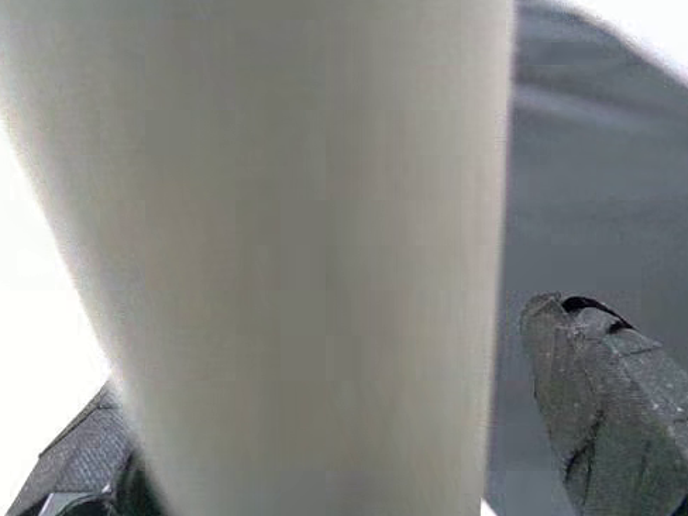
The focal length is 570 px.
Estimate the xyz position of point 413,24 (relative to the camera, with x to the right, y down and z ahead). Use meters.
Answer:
(0.006, -0.019, 0.046)

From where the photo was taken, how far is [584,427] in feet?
0.250

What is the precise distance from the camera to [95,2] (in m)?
0.043

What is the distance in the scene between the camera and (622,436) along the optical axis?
68 millimetres

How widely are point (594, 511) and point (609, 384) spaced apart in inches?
0.66

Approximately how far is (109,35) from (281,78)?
1.4 centimetres

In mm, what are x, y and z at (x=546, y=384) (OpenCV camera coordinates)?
(31, 19, 89)

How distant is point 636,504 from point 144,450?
0.056 m

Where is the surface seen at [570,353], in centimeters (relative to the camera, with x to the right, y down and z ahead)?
(3.1, 1.3, 8.0)

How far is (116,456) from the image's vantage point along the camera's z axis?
6.3 cm

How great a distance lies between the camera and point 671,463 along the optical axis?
0.200ft

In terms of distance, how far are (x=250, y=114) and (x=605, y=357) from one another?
0.055 m

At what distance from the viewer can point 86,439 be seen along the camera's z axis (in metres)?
0.066

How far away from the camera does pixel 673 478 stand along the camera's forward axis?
0.061 meters

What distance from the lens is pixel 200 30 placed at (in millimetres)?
43

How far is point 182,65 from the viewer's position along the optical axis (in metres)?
0.044
